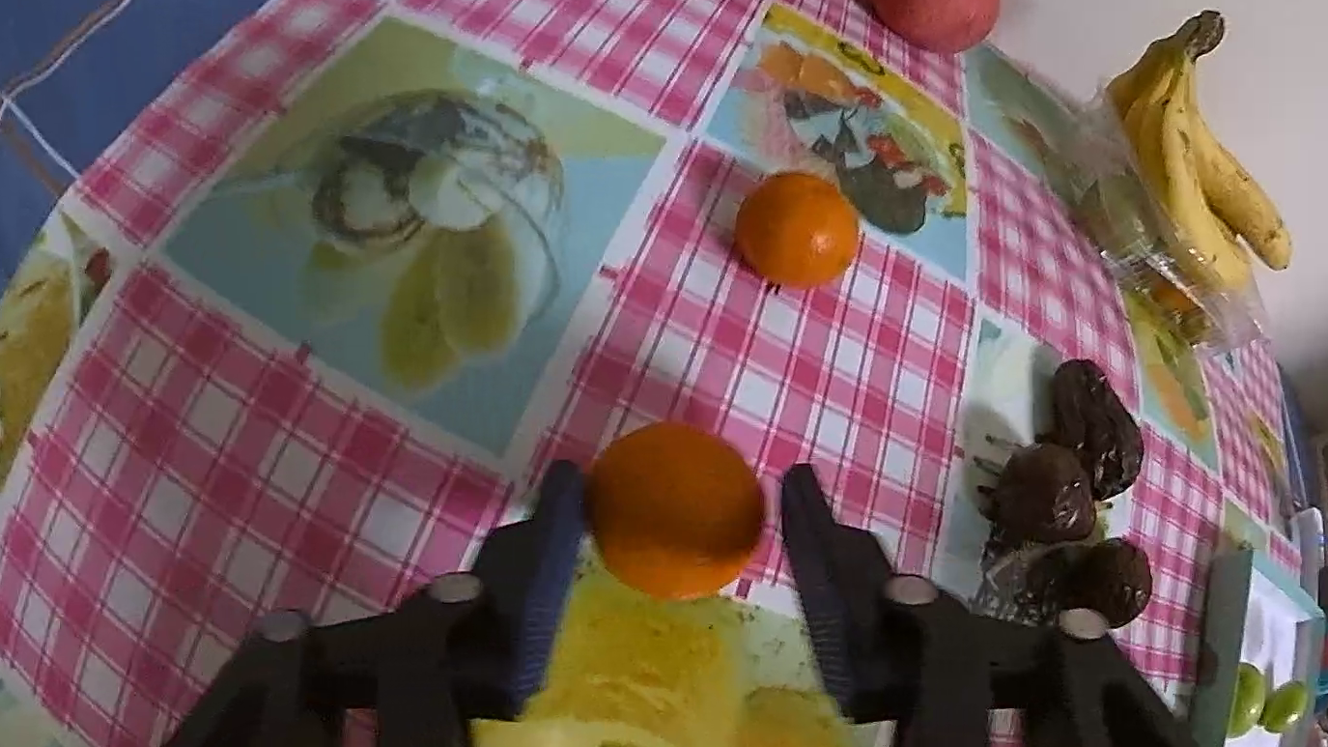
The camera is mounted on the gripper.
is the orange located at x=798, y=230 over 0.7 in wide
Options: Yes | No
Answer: Yes
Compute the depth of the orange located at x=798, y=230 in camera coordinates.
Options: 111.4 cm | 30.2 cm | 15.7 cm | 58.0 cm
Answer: 15.7 cm
